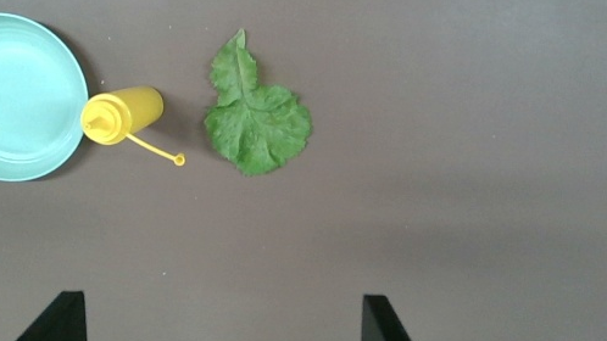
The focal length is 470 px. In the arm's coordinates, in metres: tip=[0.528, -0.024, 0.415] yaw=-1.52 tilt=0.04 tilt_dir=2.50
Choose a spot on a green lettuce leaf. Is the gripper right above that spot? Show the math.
Green lettuce leaf: pixel (257, 112)
Going straight down, the gripper lands at: (255, 133)
Gap right in the image ~ 0.002 m
Gap up in the image ~ 0.025 m
Image right, in the arm's axes = (cos(yaw), sin(yaw)) = (cos(-1.52), sin(-1.52)) = (0.051, -0.999)
Image up, in the arm's axes = (-sin(yaw), cos(yaw)) = (0.999, 0.051)
Move = gap right * image right + gap up * image up = 0.002 * (0.051, -0.999) + 0.025 * (0.999, 0.051) = (0.025, -0.001) m
New position = tip + move = (0.528, -0.024) + (0.025, -0.001) = (0.553, -0.025) m
Distance to move = sqrt(0.025**2 + (-0.001)**2) = 0.025 m
Lined up (within 0.02 m)? 0.025 >= 0.02, so no
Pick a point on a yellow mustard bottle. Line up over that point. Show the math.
Yellow mustard bottle: pixel (120, 115)
Going straight down, the gripper lands at: (255, 133)
Gap right in the image ~ -0.119 m
Gap up in the image ~ 0.038 m
Image right, in the arm's axes = (cos(yaw), sin(yaw)) = (cos(-1.52), sin(-1.52)) = (0.051, -0.999)
Image up, in the arm's axes = (-sin(yaw), cos(yaw)) = (0.999, 0.051)
Move = gap right * image right + gap up * image up = -0.119 * (0.051, -0.999) + 0.038 * (0.999, 0.051) = (0.032, 0.121) m
New position = tip + move = (0.528, -0.024) + (0.032, 0.121) = (0.560, 0.097) m
Distance to move = sqrt(0.032**2 + 0.121**2) = 0.125 m
Already lined up (within 0.02 m)? 0.125 >= 0.02, so no
